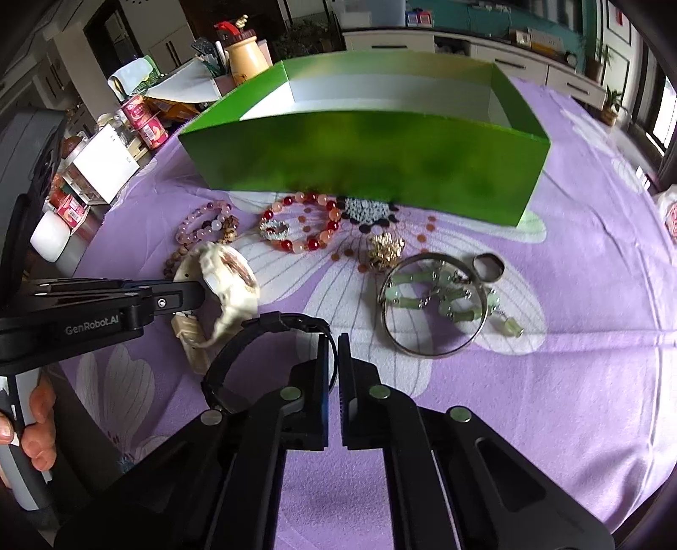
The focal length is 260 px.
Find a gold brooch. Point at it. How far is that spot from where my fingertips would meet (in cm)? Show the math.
Where the fingertips would meet: pixel (336, 347), depth ≈ 12.9 cm
Gold brooch: pixel (384, 254), depth ≈ 15.1 cm
Ahead = object depth - fingertip depth = 15.1 - 12.9 = 2.2 cm
Right of the fingertips ≈ 2.8 cm
Down from the fingertips ≈ -4.8 cm
Straight-line distance = sqrt(ahead^2 + right^2 + down^2) = sqrt(2.2^2 + 2.8^2 + (-4.8)^2) = 6.0 cm
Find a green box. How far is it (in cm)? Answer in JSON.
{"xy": [426, 130], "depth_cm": 12.0}
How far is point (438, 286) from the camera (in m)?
0.141
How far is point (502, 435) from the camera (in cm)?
9.3
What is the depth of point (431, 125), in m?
0.115
